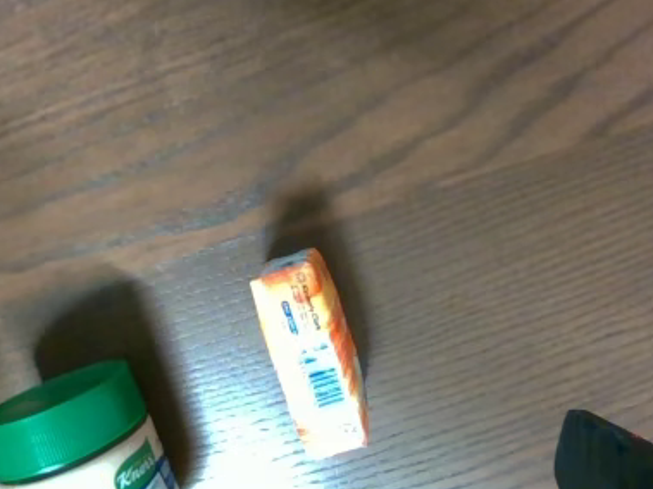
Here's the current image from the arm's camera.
Depth of pixel (x=441, y=458) from the viewer?
0.268 m.
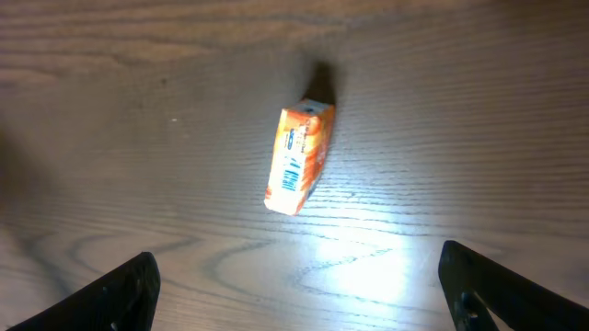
Depth of pixel (x=38, y=22) from the viewer?
0.279 m.
